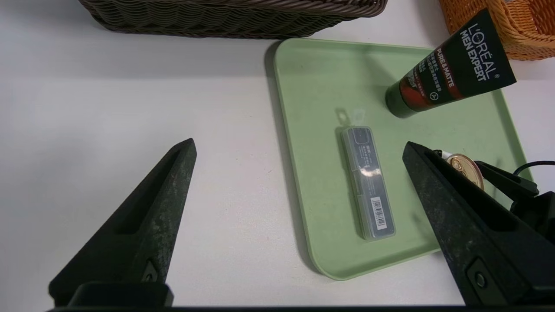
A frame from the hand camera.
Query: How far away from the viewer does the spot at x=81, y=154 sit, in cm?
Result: 23.2 cm.
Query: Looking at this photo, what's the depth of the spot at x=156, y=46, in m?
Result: 0.278 m.
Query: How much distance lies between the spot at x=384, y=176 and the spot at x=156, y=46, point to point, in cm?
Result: 28.7 cm.
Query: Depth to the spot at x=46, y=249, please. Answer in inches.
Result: 8.2 in.
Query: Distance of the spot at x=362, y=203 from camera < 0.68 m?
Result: Yes.
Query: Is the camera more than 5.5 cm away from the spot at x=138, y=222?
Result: Yes.
